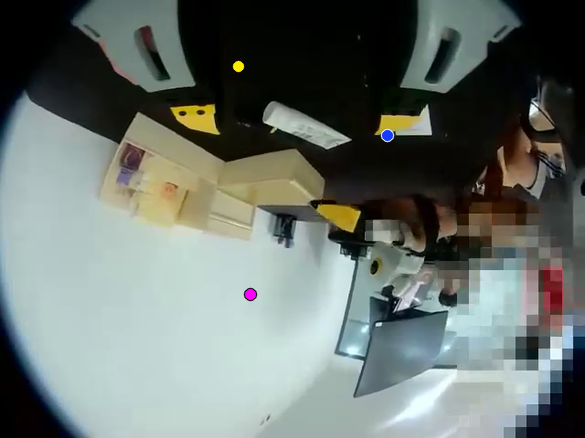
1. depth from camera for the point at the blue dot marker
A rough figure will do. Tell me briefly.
20 cm, roughly.
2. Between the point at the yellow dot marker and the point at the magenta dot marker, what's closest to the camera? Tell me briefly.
The point at the yellow dot marker is nearer.
